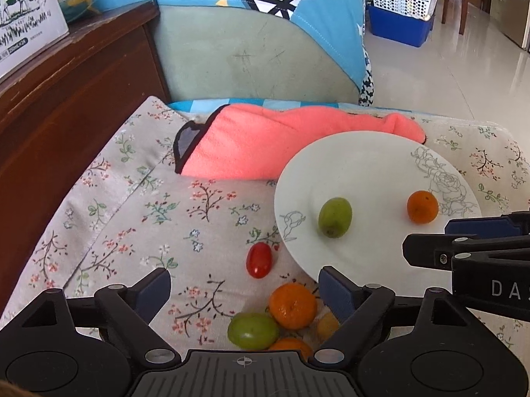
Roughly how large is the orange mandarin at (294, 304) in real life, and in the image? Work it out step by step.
Actual size ≈ 3.1 cm
Edge pixels: (277, 323), (309, 290)
Size in pixels = √((309 − 277)² + (323 − 290)²) = 46 px
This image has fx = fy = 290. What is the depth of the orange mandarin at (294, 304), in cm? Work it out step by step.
Depth = focal length × actual size / size in pixels = 290 × 3.1 / 46 = 19.5 cm
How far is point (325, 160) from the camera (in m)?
0.285
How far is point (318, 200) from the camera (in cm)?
25.8
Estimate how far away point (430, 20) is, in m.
1.159
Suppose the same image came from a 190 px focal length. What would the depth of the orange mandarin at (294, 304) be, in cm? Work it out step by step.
Depth = focal length × actual size / size in pixels = 190 × 3.1 / 46 = 12.8 cm
